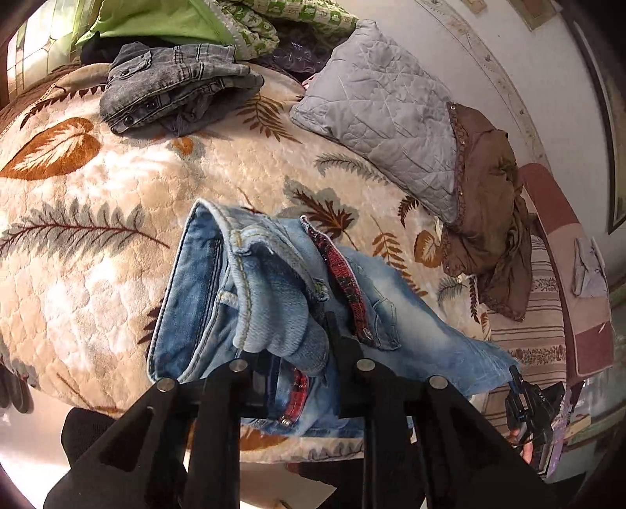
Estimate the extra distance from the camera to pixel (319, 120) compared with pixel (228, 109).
0.119 metres
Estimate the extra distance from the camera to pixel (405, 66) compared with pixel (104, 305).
0.265 metres
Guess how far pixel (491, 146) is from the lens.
0.455 metres
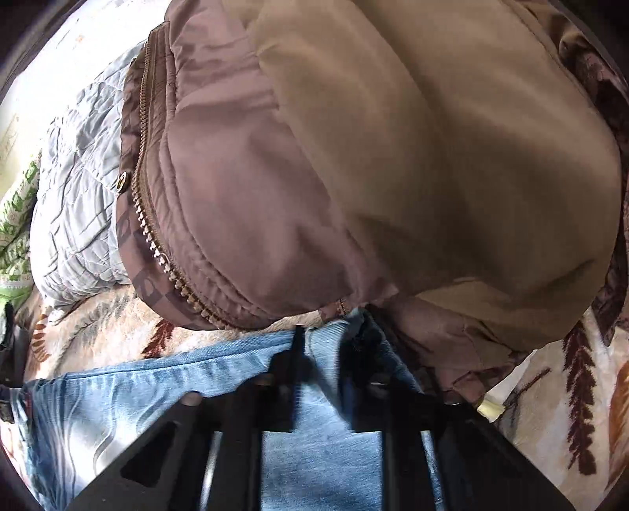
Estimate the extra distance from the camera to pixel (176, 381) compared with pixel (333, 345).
0.052 metres
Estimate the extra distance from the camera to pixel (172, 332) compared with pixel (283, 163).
0.132 metres
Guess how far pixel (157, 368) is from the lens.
0.158 metres
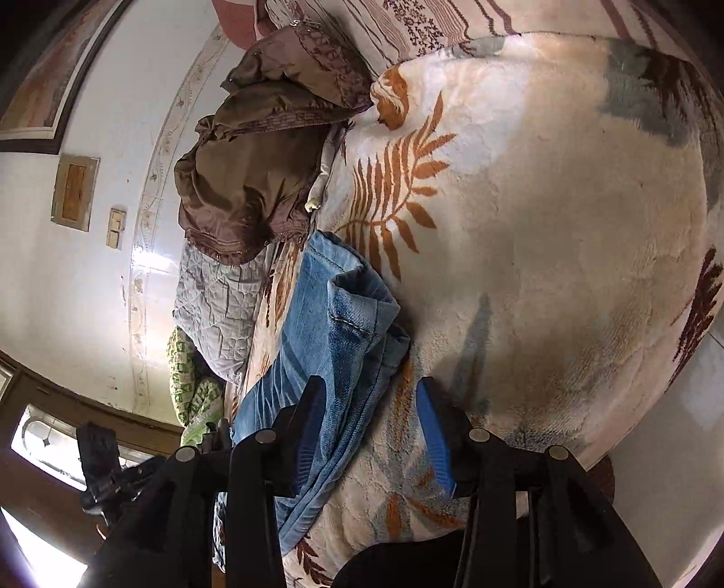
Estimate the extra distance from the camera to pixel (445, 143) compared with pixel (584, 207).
0.058 metres
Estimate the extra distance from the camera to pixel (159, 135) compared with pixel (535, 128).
0.573 metres
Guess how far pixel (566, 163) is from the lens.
0.074 metres
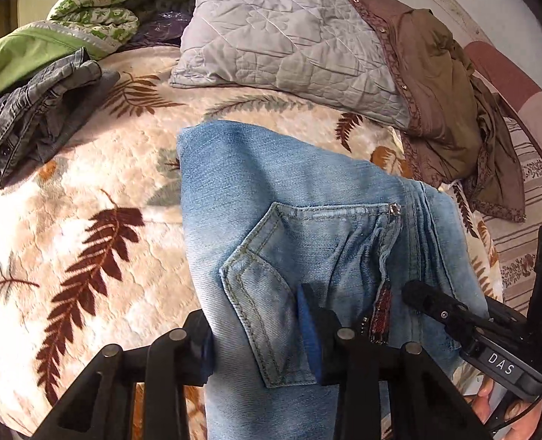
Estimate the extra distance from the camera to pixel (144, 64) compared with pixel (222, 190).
0.209 metres
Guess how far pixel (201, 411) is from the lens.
0.132 metres
